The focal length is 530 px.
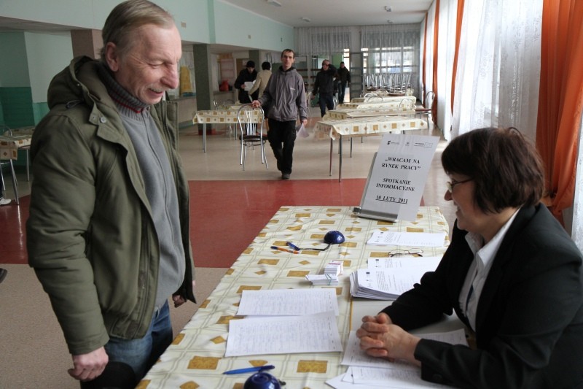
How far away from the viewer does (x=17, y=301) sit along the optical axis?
335cm

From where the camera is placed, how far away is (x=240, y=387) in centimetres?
118

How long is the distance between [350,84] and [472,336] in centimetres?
2131

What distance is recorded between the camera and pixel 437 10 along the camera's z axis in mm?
12344

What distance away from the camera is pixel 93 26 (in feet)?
24.4

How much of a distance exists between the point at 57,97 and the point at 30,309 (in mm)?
2439

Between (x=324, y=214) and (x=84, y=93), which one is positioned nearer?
(x=84, y=93)

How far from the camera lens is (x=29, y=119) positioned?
8.25 meters

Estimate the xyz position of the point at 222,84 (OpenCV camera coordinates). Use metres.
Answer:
(-2.07, -3.30, 16.03)

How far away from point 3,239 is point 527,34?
14.9ft

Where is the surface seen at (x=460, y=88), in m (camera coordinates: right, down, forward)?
(2.31, -1.44, 7.29)

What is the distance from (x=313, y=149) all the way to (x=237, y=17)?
19.5ft

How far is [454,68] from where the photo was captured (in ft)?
26.5

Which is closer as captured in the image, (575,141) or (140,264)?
(140,264)

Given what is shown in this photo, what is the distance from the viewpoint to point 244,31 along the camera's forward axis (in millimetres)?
14320

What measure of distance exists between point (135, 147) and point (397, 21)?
20145mm

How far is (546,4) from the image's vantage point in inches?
123

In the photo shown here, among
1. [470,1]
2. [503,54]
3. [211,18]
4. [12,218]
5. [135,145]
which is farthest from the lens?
[211,18]

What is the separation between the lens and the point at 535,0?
3354mm

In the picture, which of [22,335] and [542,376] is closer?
[542,376]

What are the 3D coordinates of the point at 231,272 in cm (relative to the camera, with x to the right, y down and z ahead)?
(-21, 27, 188)

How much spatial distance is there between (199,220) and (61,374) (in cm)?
266

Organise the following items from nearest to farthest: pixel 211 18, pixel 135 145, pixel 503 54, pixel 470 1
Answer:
pixel 135 145 → pixel 503 54 → pixel 470 1 → pixel 211 18
